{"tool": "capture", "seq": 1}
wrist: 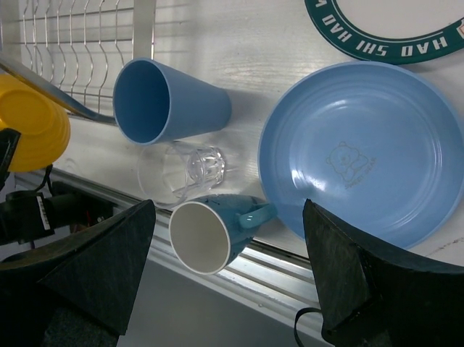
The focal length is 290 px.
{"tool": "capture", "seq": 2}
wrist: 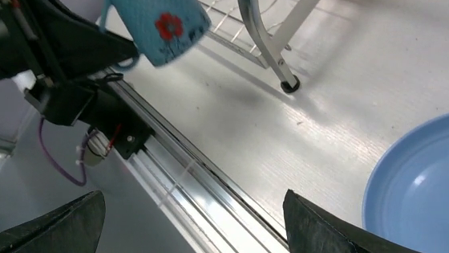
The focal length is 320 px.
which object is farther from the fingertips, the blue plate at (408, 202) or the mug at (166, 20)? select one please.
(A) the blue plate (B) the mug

(A) the blue plate

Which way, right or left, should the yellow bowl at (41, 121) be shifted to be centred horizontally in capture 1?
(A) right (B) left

(A) right

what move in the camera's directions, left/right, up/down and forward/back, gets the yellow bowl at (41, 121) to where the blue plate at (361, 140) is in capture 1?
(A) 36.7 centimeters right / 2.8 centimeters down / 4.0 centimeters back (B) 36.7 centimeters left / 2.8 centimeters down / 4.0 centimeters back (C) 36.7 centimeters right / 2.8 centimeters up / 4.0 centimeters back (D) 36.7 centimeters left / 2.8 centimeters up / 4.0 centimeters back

(A) 36.7 centimeters right / 2.8 centimeters down / 4.0 centimeters back

